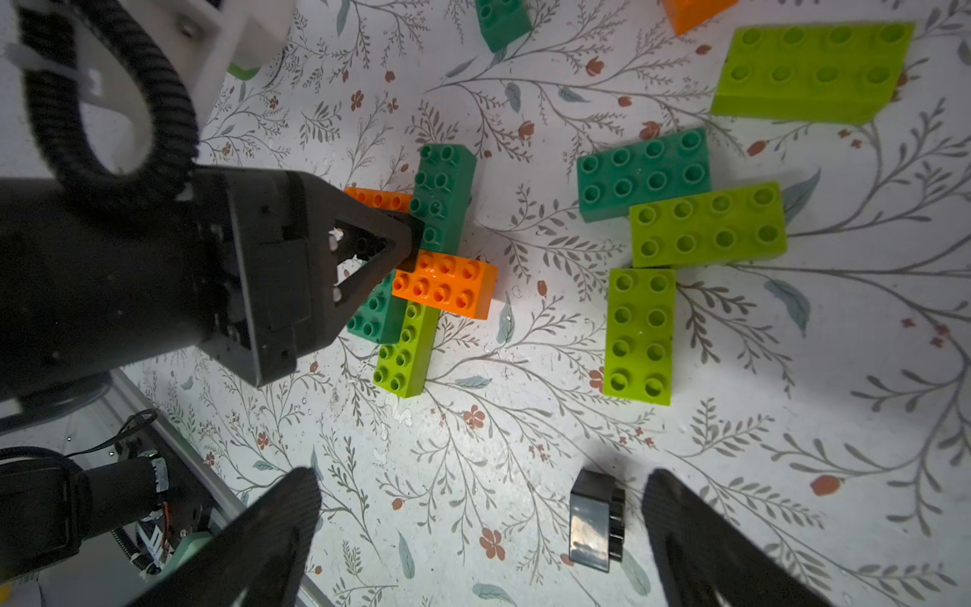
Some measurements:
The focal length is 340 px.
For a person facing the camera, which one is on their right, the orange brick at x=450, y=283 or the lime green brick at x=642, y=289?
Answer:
the orange brick
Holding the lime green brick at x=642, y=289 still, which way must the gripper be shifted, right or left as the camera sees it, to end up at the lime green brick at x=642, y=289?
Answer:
right
